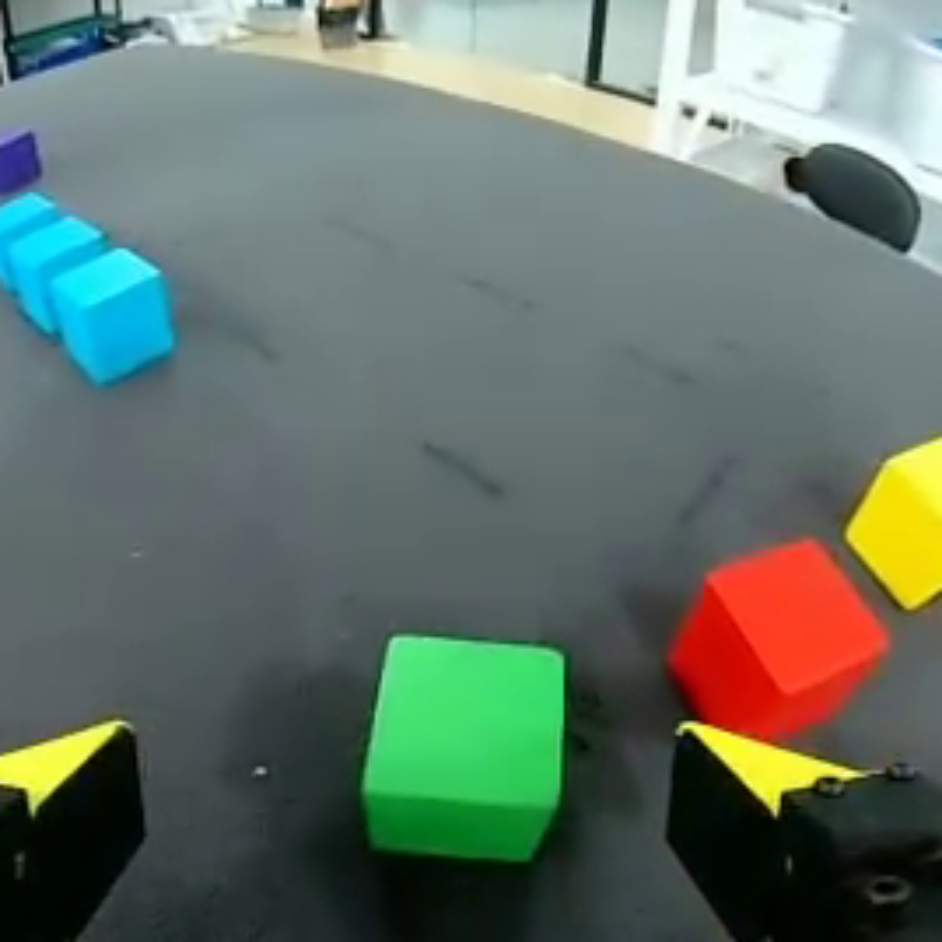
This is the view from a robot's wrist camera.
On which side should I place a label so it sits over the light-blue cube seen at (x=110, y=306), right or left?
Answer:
left
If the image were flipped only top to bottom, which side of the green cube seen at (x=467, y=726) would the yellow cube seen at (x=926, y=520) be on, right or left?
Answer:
right
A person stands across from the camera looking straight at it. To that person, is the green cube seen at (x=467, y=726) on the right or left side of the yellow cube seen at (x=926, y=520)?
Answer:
right
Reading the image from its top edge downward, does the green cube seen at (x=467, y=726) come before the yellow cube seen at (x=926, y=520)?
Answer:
no
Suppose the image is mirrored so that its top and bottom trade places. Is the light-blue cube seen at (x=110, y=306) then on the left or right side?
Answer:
left
